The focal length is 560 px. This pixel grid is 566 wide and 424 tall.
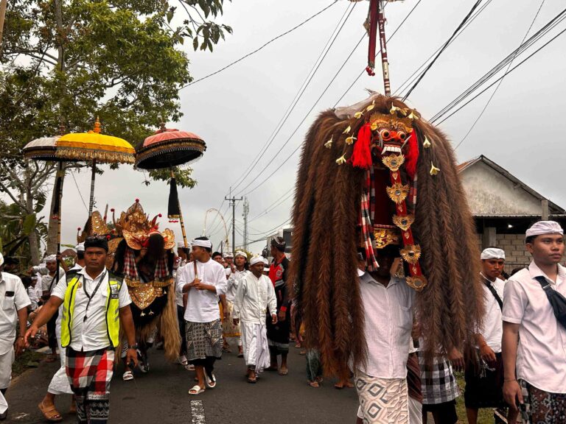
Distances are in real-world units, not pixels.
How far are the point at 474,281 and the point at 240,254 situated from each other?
8558mm

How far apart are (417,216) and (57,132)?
12633 mm

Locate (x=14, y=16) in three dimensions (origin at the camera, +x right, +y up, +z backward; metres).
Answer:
(-6.80, 4.95, -14.08)

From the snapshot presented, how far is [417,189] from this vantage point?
3345mm

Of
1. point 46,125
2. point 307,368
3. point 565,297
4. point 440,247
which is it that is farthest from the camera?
point 46,125

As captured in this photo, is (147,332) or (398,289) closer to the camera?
(398,289)

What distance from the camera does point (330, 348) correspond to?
330 centimetres

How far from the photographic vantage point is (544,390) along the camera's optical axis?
378cm

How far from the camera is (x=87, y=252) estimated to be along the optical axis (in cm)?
516

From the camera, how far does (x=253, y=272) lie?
9.16m

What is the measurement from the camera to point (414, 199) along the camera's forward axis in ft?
10.9

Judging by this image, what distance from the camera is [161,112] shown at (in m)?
16.3

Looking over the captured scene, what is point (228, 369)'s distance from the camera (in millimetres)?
9583

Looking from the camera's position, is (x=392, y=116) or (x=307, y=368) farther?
(x=307, y=368)

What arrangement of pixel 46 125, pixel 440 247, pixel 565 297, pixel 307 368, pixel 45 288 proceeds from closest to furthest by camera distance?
pixel 440 247
pixel 565 297
pixel 307 368
pixel 45 288
pixel 46 125

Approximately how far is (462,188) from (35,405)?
6.06 metres

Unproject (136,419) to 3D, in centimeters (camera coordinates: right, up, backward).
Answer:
(-166, -235, -632)

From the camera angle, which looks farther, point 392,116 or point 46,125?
point 46,125

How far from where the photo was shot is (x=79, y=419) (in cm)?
519

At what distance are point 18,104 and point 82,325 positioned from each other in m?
11.4

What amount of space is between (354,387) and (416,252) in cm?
554

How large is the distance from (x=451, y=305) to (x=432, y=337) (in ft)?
0.71

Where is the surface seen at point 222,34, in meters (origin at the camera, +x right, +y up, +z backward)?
(-0.48, 1.40, -4.42)
